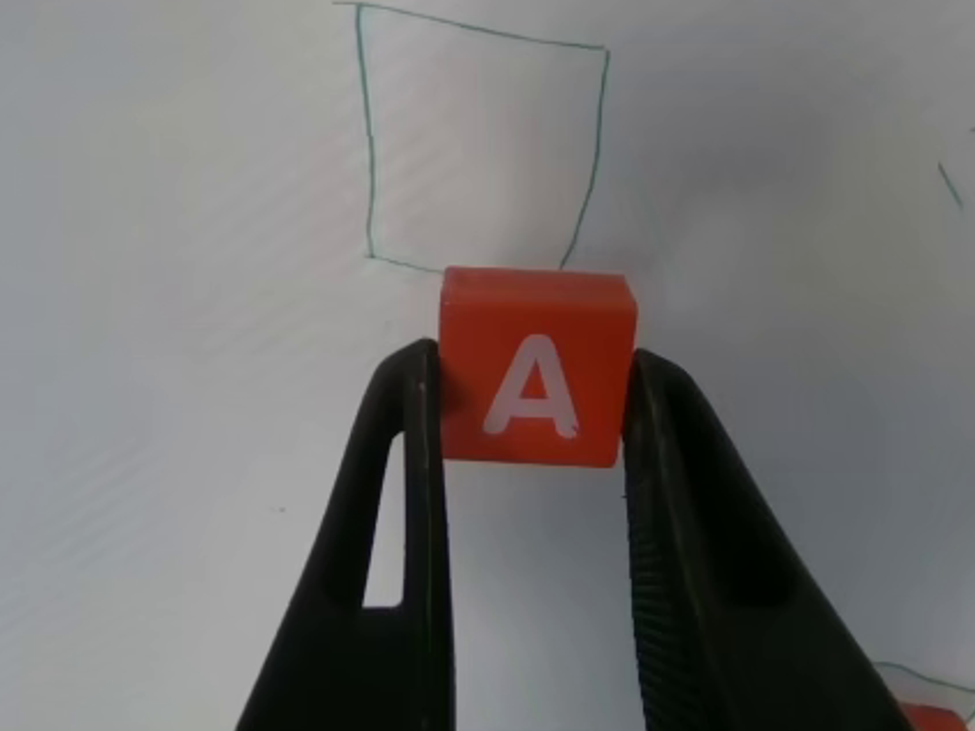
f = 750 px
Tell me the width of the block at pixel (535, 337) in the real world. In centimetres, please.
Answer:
2.9
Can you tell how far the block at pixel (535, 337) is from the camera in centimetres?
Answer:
11.4
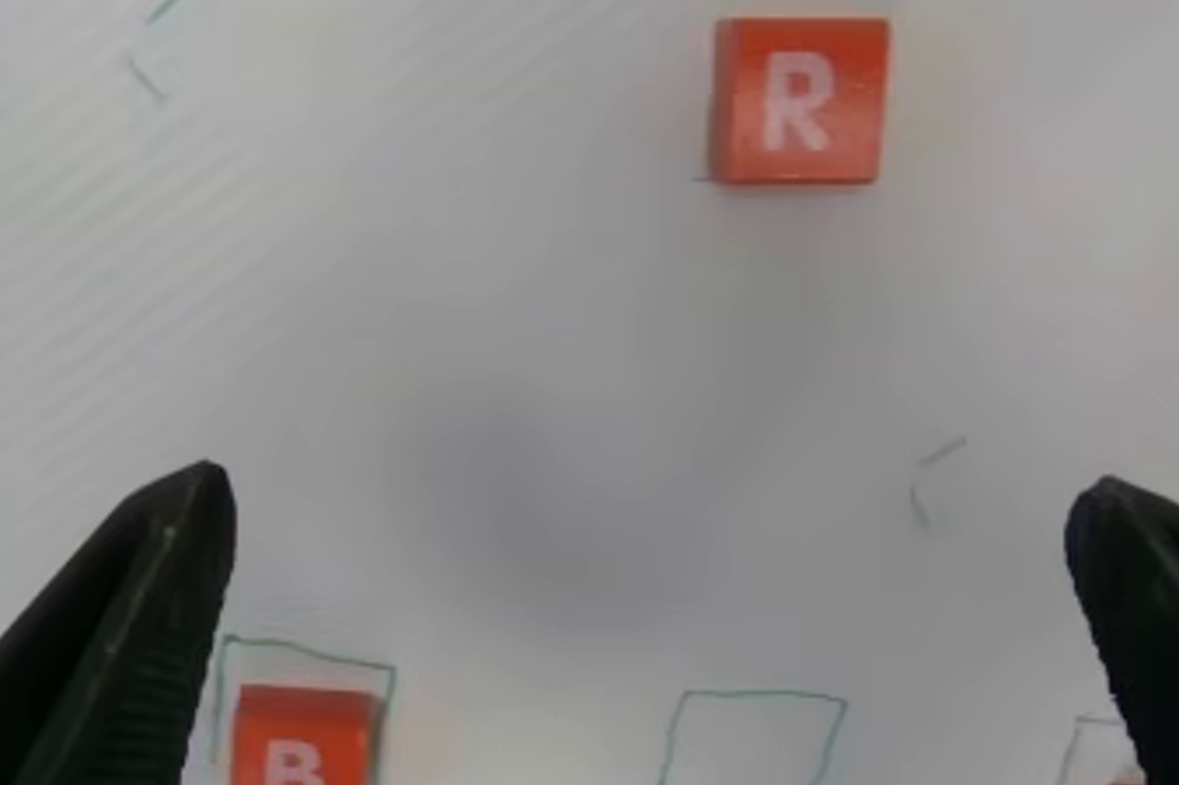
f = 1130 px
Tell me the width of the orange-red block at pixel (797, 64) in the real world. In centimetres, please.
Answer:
3.1
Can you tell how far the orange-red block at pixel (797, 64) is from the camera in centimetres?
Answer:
20.4
